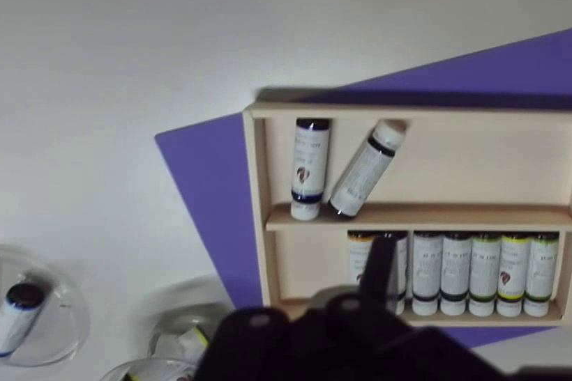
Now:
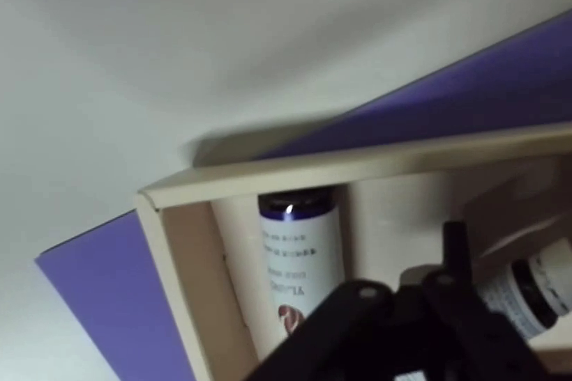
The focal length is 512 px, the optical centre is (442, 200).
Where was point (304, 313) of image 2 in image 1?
[310, 172]
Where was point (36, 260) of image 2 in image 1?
[156, 136]
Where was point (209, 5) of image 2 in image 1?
[283, 31]
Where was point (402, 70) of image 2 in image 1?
[365, 74]
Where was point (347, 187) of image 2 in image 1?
[333, 120]
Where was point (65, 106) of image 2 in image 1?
[196, 62]
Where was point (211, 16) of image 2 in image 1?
[283, 36]
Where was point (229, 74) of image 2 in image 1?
[286, 62]
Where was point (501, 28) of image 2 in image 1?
[407, 64]
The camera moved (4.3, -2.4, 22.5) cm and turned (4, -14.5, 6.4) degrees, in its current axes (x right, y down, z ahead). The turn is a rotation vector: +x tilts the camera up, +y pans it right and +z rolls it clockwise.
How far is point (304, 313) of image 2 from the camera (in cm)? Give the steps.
Match in image 1: (310, 172)
Lens distortion: small
Without the rotation = (310, 172) rotated by (-4, 14.5, -6.4) degrees = (442, 215)
Parallax in x = 442 - 304 = 138 px
Pixels from centre = 442 - 442 = 0 px
Depth = (focal length · move right - pixels from centre · move ahead) / parallax = (512 · 4.3 - 0 · 22.5) / 138 = (2201.6 - 0) / 138 = 2201.6 / 138 = 16.0 cm
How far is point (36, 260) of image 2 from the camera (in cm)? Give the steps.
Match in image 1: (156, 136)
Lens distortion: small
Without the rotation = (156, 136) rotated by (-4, 14.5, -6.4) degrees = (306, 199)
Parallax in x = 306 - 36 = 270 px
Pixels from centre = 306 - 442 = -136 px
Depth = (focal length · move right - pixels from centre · move ahead) / parallax = (512 · 4.3 - (-136) · 22.5) / 270 = (2201.6 - (-3060)) / 270 = 5261.6 / 270 = 19.5 cm
